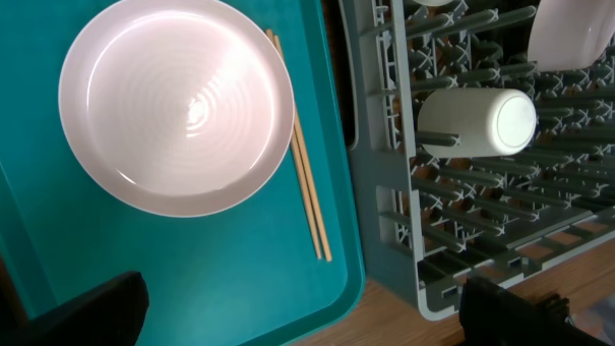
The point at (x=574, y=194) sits 46.2 centimeters from the camera.
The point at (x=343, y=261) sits 37.9 centimeters from the camera.
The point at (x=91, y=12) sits 25.9 centimeters from the camera.
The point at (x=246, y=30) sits 28.8 centimeters from the camera.
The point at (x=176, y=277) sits 31.2 centimeters from the camera.
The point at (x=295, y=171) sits 34.2 centimeters from the camera.
